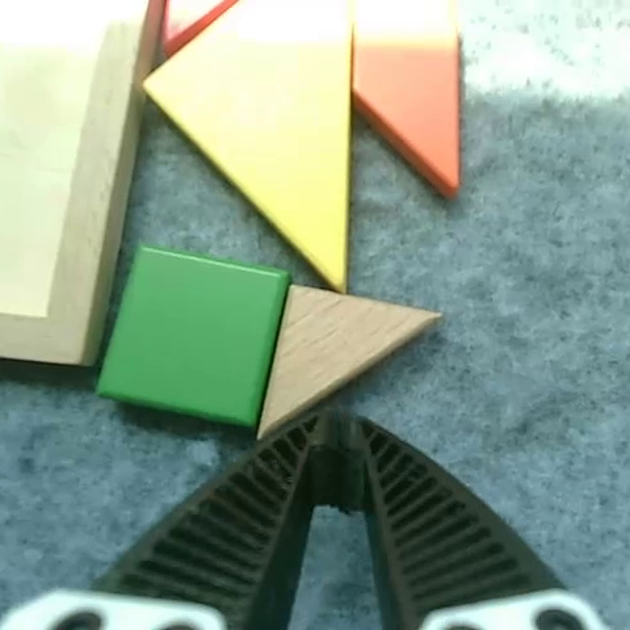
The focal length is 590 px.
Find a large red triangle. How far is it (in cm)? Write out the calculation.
Position in the image: (406, 53)
Opposite edges: (353, 98), (458, 98)
Size in pixels = 458 - 353 = 105 px
Real size ~ 2.5 cm
Distance from the camera = focal length * real size / size in pixels = 590 * 2.5 / 105 = 14.0 cm
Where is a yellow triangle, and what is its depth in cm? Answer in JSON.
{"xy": [257, 88], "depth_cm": 13.9}
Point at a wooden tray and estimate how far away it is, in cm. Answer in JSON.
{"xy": [41, 75], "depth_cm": 14.5}
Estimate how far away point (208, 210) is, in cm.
14.2
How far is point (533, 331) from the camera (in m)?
0.140
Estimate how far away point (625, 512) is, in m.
0.134
